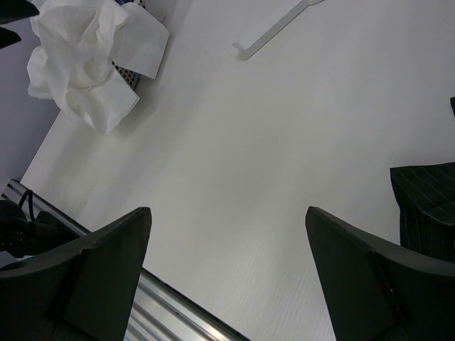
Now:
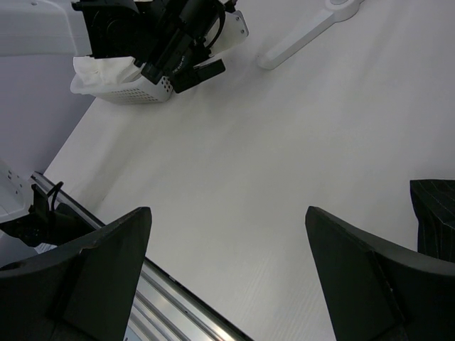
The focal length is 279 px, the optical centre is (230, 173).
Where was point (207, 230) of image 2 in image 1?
[192, 230]
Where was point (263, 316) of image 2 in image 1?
[253, 312]
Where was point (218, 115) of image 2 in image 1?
[195, 110]
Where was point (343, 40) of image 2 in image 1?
[318, 24]
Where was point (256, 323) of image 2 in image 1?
[247, 320]
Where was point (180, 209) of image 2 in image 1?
[163, 210]
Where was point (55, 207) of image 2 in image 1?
[36, 216]
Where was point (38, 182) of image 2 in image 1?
[15, 190]
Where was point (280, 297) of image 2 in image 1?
[269, 292]
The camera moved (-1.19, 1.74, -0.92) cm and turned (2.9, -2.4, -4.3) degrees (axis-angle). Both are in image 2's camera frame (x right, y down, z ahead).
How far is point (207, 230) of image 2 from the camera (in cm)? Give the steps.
Match in image 1: (192, 230)
Lens distortion: small
Without the rotation = (192, 230) rotated by (-2.9, 2.4, 4.3) degrees = (199, 242)
Disparity in y = 242 - 230 = 12 px
Pixels from centre = 242 - 173 = 69 px
Depth = (focal length * move down - pixels from centre * move ahead) / disparity = (279 * 1.74 - 69 * (-0.92)) / 12 = (485.46 - (-63.48)) / 12 = 548.94 / 12 = 45.7 cm
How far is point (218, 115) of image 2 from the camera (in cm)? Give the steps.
Match in image 1: (195, 110)
Lens distortion: small
Without the rotation = (195, 110) rotated by (-2.9, 2.4, 4.3) degrees = (211, 123)
Disparity in y = 123 - 115 = 8 px, too small to triangulate
Estimated depth ≈ 54.9 cm
